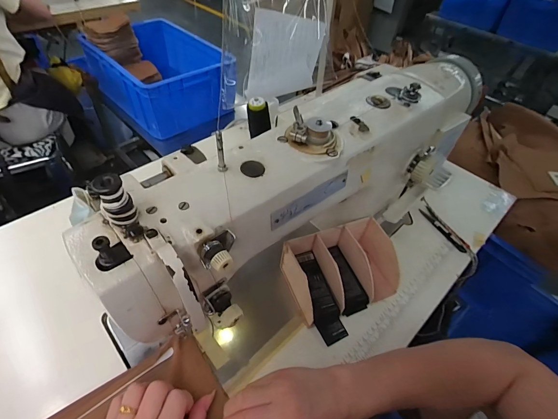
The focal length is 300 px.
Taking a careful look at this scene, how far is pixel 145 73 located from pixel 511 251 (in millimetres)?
1295

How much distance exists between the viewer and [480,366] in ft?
1.08

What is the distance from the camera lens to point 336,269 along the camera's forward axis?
39.1cm

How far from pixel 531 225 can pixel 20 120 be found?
4.839 feet

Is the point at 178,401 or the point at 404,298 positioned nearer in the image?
the point at 178,401

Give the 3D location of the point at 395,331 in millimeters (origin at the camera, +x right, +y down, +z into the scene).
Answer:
(158, 167, 409)

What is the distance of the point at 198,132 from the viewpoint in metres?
1.15

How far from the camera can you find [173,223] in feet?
0.72

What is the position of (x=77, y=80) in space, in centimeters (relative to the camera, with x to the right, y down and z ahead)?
(-92.0, -59.0, 136.9)

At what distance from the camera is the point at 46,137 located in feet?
3.60

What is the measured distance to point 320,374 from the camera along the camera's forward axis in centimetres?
32.3

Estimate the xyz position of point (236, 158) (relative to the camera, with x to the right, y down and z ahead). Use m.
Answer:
(-0.039, -0.046, 0.271)

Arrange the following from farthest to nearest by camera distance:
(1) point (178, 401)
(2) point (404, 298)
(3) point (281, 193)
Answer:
(2) point (404, 298), (1) point (178, 401), (3) point (281, 193)

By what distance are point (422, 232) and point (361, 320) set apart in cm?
21.9

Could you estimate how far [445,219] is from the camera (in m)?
0.54

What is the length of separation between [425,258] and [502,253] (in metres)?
0.23

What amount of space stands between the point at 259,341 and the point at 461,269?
34.4cm

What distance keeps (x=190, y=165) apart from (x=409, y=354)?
0.32 metres

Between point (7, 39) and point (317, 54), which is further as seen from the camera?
point (7, 39)

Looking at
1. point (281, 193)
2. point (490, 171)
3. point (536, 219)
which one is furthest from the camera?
point (490, 171)

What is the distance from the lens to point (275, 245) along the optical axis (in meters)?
0.43

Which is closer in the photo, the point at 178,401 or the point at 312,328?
the point at 178,401

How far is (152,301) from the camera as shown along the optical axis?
21.6 cm
